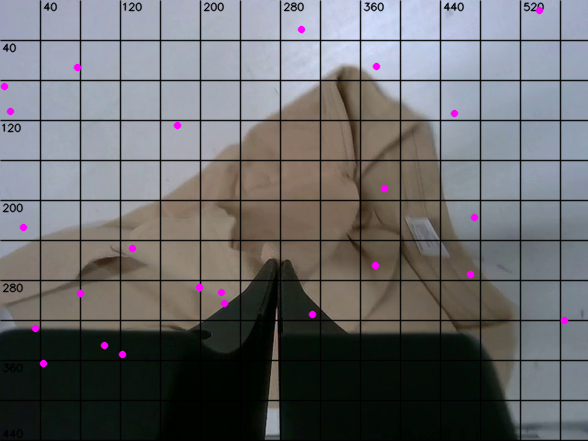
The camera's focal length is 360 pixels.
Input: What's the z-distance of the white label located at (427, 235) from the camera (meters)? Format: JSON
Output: {"answer_m": 0.243}
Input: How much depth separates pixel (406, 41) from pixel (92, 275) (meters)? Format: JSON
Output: {"answer_m": 0.201}
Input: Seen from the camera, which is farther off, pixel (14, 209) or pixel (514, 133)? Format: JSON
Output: {"answer": "pixel (14, 209)"}
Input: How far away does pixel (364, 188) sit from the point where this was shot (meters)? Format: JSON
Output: {"answer_m": 0.271}
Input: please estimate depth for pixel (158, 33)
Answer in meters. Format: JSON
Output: {"answer_m": 0.302}
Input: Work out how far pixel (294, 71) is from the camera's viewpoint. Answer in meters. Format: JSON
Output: {"answer_m": 0.265}
